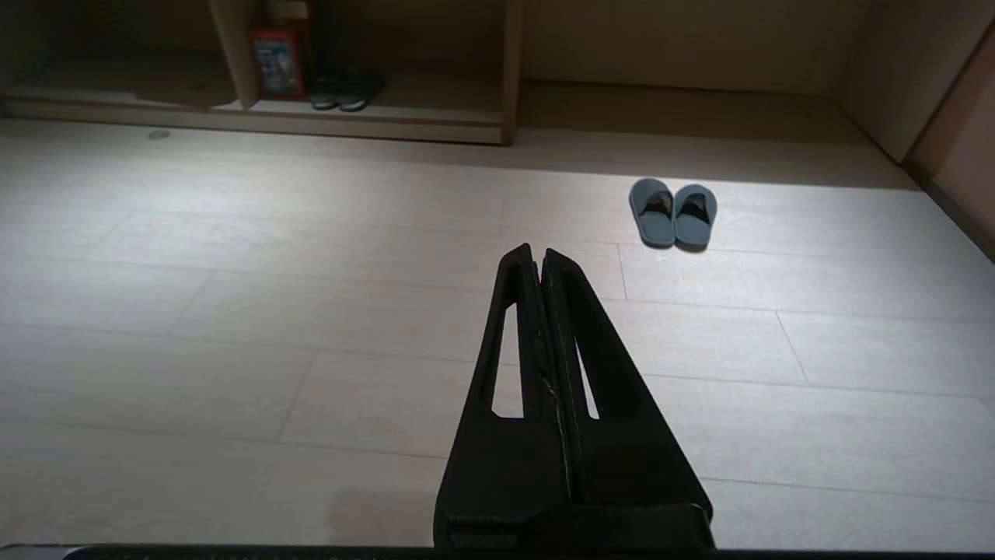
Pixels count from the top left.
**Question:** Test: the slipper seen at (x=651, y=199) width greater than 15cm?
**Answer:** nope

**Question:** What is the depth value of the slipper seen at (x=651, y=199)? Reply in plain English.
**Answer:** 128cm from the camera.

